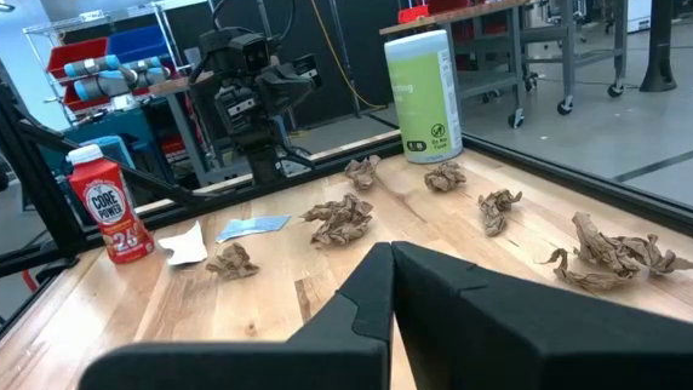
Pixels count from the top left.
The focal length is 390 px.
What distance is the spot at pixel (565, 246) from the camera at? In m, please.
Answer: 0.390 m
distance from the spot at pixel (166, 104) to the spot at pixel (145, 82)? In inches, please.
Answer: 10.9 in
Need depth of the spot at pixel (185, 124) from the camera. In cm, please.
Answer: 243.4 cm
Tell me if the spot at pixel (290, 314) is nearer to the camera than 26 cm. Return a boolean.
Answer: false
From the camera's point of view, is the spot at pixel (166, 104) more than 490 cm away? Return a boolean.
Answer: false
